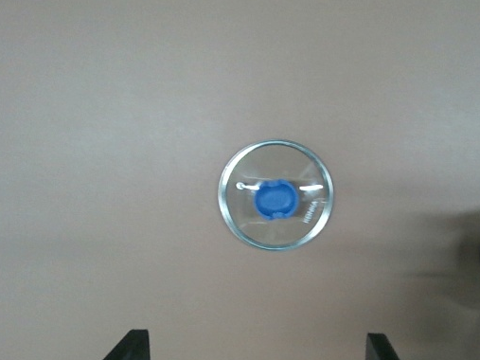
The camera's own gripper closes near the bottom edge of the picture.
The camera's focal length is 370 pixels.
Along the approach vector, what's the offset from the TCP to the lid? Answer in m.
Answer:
Roughly 0.351 m.
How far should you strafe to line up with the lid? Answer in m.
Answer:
Right 0.001 m.
